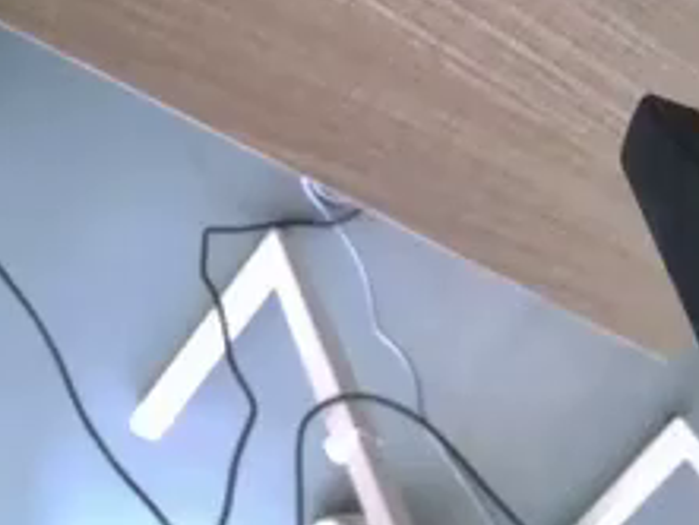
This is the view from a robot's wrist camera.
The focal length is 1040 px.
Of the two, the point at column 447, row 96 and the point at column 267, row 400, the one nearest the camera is the point at column 447, row 96.
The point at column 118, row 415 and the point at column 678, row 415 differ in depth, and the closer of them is the point at column 118, row 415.
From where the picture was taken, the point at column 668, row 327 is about 1.5 feet away.
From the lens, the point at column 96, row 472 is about 4.6 feet away.
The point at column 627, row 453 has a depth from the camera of 5.4 feet.
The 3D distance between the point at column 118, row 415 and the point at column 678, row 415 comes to 2.7 feet.
